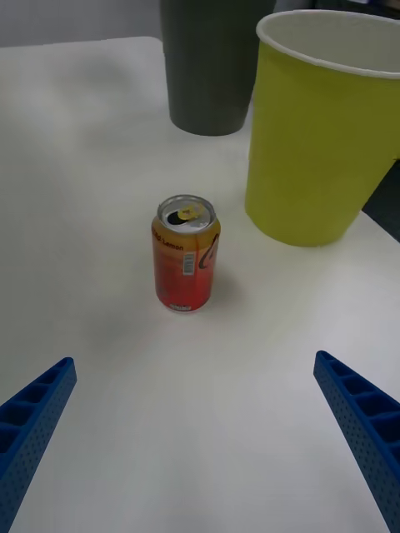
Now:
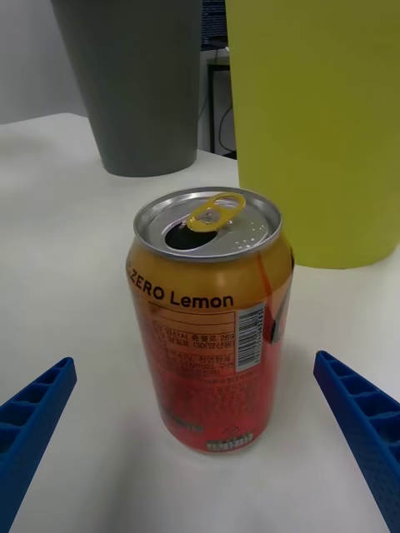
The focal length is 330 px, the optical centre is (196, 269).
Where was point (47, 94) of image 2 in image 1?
[143, 0]
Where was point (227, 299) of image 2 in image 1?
[181, 247]
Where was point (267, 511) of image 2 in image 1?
[185, 336]
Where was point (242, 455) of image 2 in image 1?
[185, 316]
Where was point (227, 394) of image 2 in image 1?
[179, 283]
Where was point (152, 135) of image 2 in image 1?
[211, 105]
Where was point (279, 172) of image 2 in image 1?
[264, 178]
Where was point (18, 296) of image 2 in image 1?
[98, 208]
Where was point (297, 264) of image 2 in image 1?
[266, 234]
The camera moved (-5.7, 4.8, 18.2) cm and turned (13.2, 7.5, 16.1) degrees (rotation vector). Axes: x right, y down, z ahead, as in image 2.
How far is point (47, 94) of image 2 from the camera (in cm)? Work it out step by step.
Same point in image 1: (143, 0)
Lens distortion: too large to triangulate
Depth by eye ≈ 132.3 cm
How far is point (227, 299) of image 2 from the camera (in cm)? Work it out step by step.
Same point in image 1: (181, 247)
Lens distortion: small
Corrected for the turn = (181, 247) rotated by (-13.2, -7.5, -16.1) degrees = (142, 334)
Parallax in x = 142 - 227 = -85 px
Pixels from centre = 142 - 196 = -54 px
Depth = (focal length · move right - pixels from centre · move ahead) / parallax = (330 · (-5.7) - (-54) · 18.2) / (-85) = (-1881 - (-982.8)) / (-85) = -898.2 / (-85) = 10.6 cm
